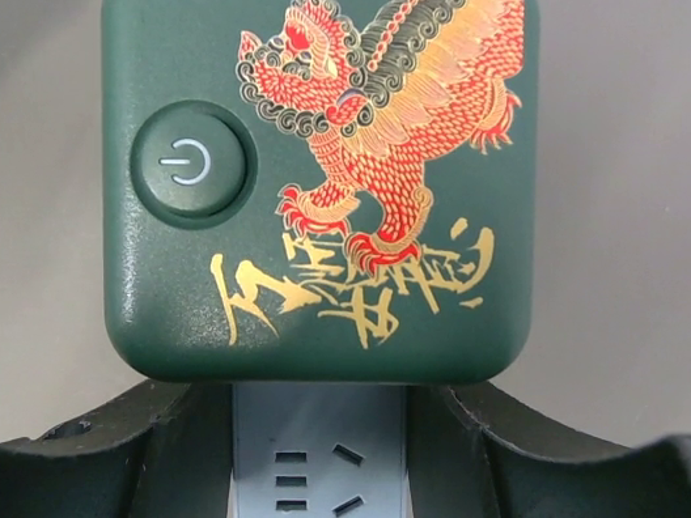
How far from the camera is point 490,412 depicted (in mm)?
84

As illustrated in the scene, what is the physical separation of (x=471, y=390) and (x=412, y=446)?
3.5cm

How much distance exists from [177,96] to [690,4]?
15.7 cm

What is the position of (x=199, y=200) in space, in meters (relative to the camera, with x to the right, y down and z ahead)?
(-0.017, -0.007, 0.061)

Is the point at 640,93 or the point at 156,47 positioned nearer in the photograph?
the point at 156,47

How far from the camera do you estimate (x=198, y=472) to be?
9.1cm

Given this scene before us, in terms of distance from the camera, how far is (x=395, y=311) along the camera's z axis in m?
0.06

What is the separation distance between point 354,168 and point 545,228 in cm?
10.6

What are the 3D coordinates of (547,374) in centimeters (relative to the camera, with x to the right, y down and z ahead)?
(6.1, 3.5, 15.5)

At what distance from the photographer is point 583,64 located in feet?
0.49

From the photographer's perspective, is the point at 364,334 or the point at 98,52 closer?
the point at 364,334

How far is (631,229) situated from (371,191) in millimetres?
122

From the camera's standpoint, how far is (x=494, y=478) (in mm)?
64

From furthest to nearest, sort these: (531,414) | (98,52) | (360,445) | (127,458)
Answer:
(98,52), (360,445), (531,414), (127,458)

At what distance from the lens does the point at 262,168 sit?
6.1cm

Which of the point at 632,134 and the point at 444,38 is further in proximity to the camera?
the point at 632,134

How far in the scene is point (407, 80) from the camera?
0.06 m

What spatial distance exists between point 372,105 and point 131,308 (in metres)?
0.04

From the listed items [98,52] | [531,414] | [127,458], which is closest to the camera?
[127,458]

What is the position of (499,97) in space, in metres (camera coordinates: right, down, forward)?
(0.019, -0.020, 0.063)

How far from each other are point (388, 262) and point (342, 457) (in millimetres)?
68

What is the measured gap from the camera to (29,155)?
14.4 cm

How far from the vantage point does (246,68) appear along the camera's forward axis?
0.06 meters
